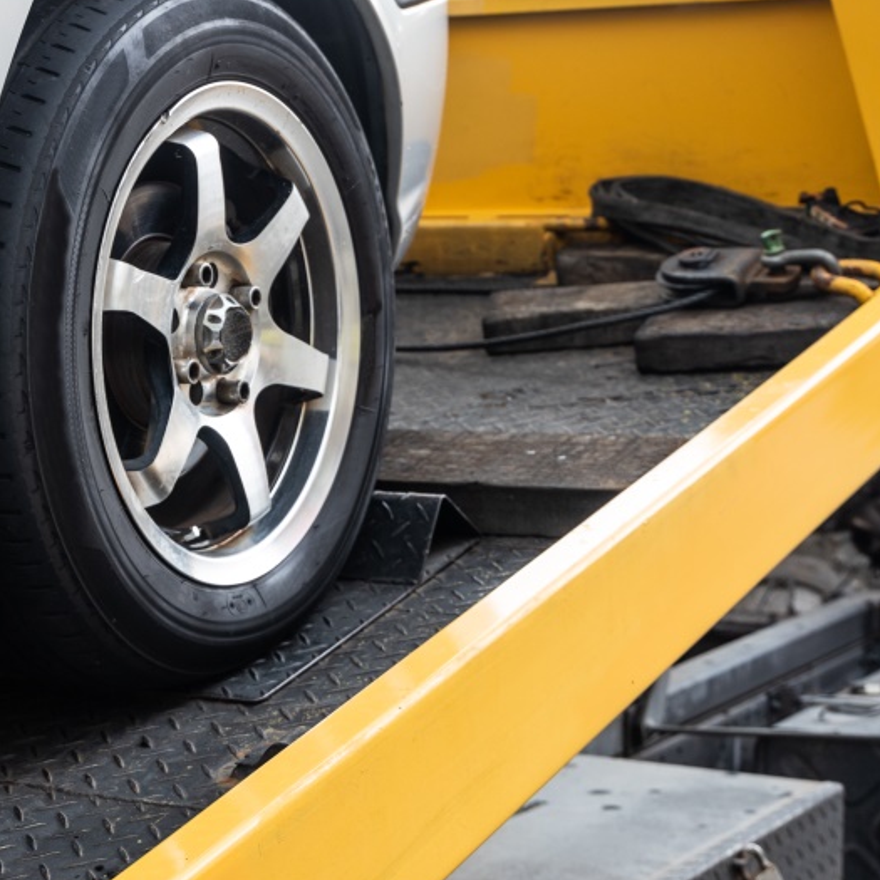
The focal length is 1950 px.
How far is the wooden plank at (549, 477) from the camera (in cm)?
230.7
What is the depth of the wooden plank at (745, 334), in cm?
274.6
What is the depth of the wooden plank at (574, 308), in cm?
309.6
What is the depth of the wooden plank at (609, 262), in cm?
345.7
